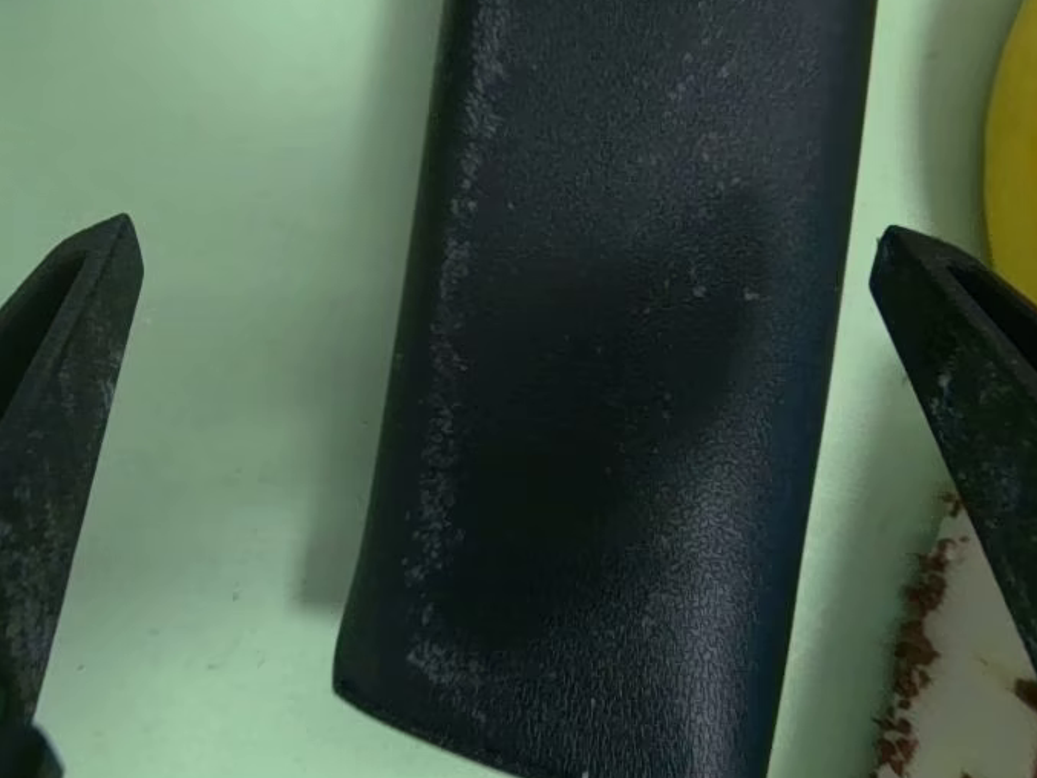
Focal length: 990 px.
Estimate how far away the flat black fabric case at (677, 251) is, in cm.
15.4
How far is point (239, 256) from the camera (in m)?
0.186
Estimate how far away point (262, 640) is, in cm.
18.3
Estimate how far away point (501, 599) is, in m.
0.149
